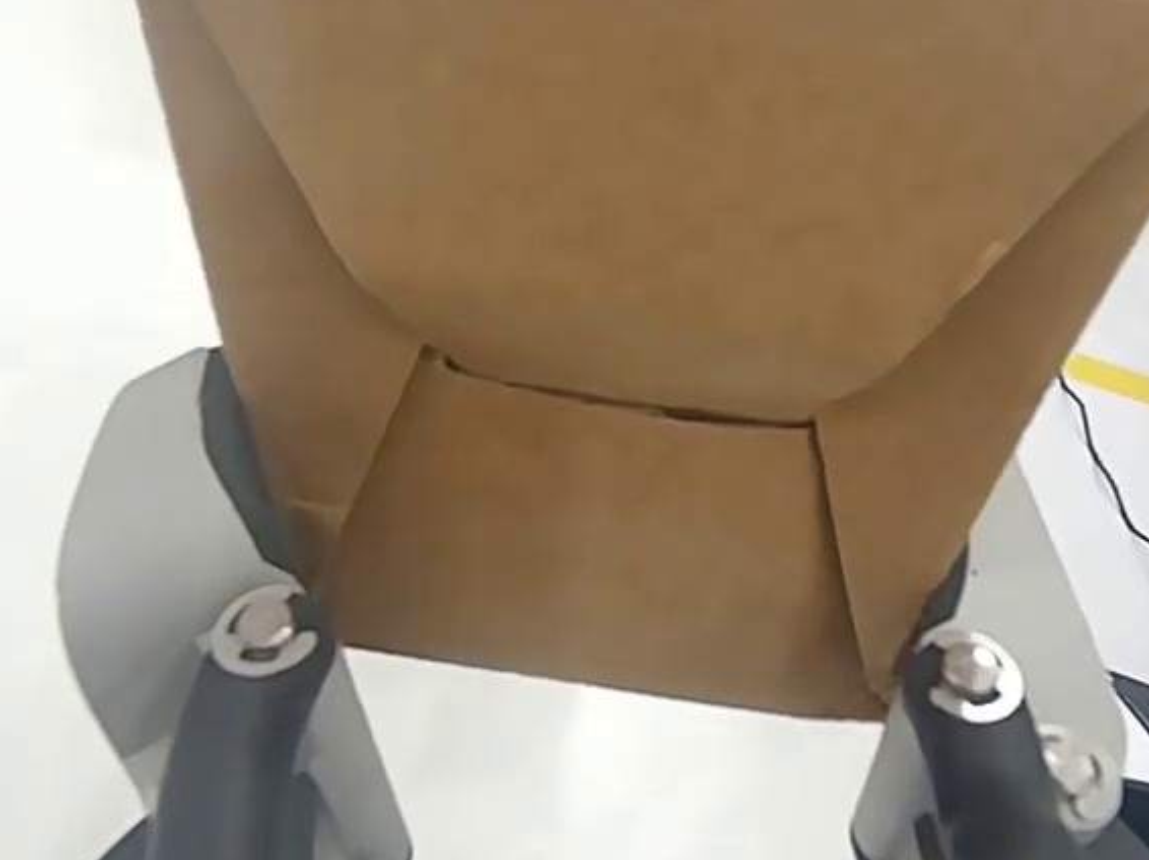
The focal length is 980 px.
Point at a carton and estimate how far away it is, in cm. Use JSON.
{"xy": [683, 136], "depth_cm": 7.3}
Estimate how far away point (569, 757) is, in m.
0.368
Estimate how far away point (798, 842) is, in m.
0.380
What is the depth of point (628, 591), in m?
0.105
